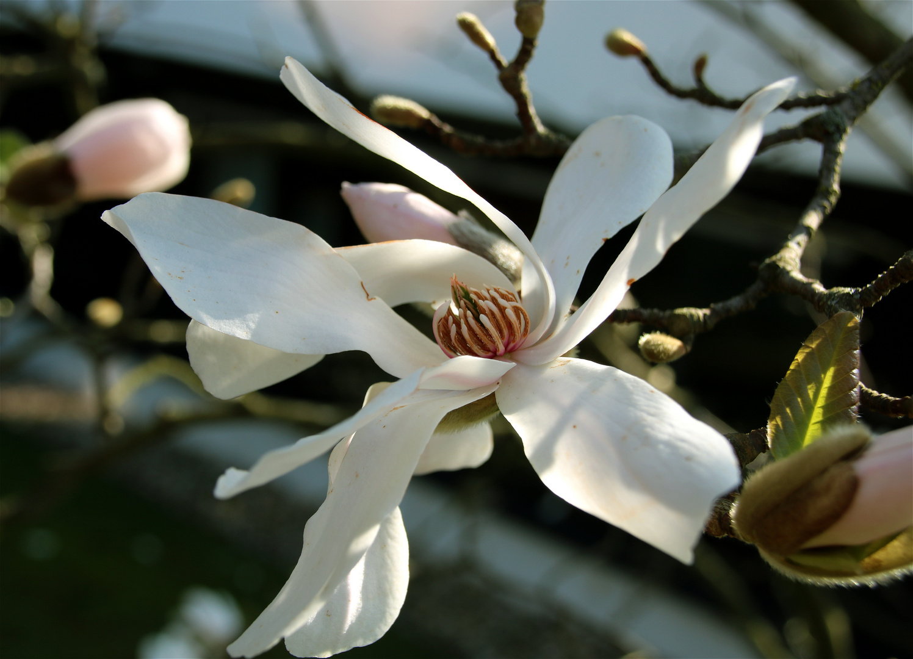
the curved white petal at [267, 280] actual length: 66 millimetres
the flower center measured length: 19 millimetres
